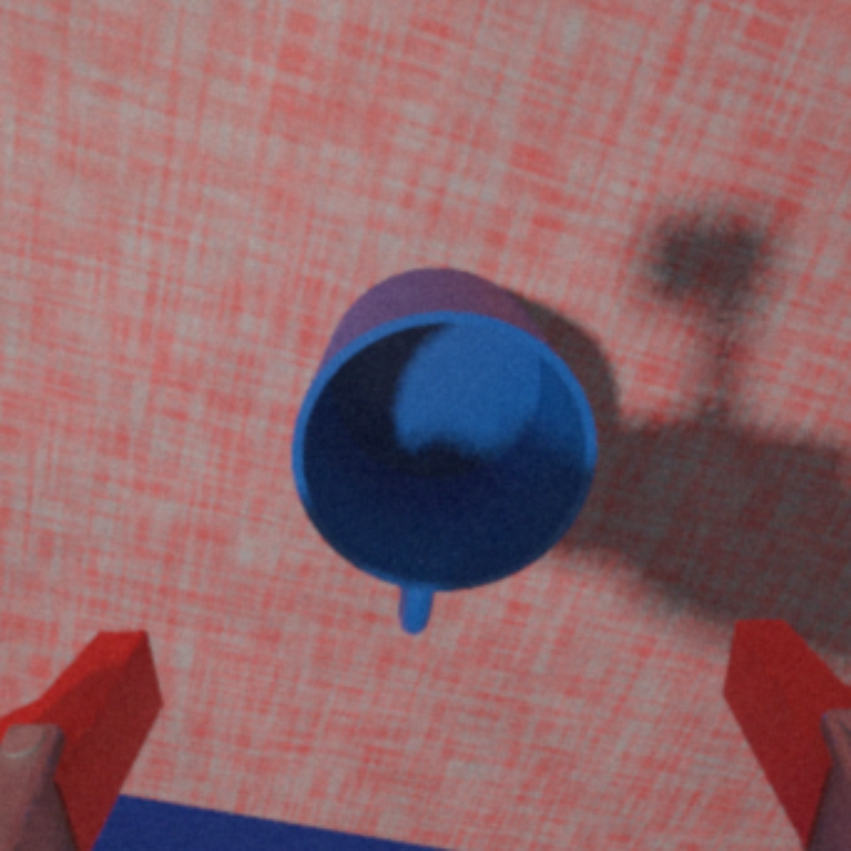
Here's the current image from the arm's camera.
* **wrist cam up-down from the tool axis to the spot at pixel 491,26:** Up 11.5 cm.
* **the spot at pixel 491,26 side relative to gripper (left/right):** Right.
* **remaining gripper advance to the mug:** 16.5 cm.
